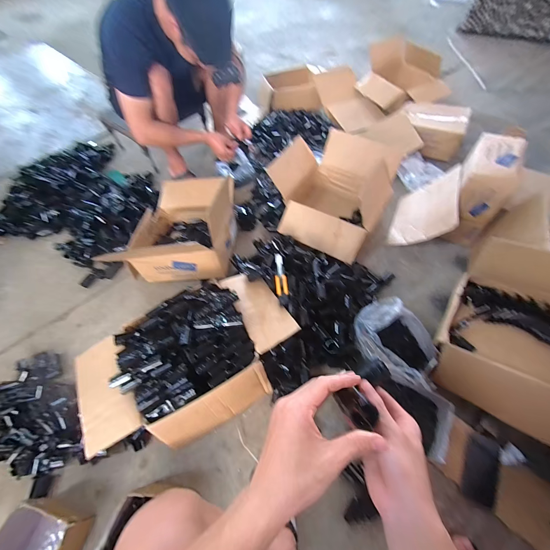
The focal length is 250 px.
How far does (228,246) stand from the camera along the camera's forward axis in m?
0.909

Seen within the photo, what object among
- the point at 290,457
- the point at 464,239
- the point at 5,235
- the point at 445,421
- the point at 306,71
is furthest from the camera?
the point at 306,71

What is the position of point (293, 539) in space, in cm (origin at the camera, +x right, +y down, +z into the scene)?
(3.9, 54.7, 51.2)

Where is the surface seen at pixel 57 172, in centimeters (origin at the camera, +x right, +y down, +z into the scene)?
(-112.2, -53.1, 127.7)

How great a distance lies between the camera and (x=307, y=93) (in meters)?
1.623

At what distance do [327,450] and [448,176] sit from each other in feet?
3.797

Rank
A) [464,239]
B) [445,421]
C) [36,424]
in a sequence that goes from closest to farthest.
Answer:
[445,421] < [36,424] < [464,239]

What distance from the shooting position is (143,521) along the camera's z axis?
28.5 cm

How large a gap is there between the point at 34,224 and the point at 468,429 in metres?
1.774

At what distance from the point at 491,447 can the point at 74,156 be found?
6.831 feet

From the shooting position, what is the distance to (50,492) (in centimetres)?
63.2

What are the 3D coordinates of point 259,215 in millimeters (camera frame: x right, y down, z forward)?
(-67, -265, 1101)

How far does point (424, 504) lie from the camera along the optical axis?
0.253 meters

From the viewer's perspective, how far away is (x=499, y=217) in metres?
0.943

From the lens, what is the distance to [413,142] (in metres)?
1.229

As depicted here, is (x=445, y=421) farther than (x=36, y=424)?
No

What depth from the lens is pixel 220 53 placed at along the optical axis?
2.859 ft

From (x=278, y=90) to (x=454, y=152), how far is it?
44.25 inches

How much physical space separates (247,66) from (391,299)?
257.7 centimetres

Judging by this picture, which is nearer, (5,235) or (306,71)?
(5,235)

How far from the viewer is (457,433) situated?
25.19 inches

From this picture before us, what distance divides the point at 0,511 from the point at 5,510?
1.5 centimetres

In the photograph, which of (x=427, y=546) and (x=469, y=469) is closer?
(x=427, y=546)
